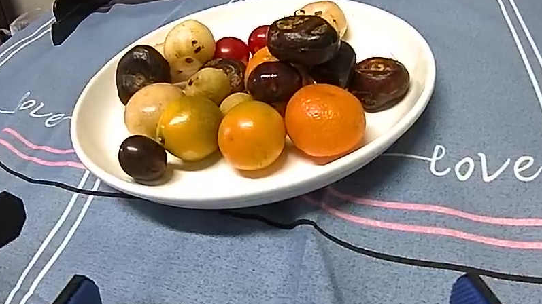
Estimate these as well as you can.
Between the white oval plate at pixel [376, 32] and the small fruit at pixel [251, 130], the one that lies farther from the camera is the white oval plate.
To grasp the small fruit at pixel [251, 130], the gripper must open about 4 centimeters.
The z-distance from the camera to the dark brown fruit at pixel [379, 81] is 25 centimeters.
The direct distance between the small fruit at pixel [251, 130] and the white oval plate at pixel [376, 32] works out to 16 centimeters.
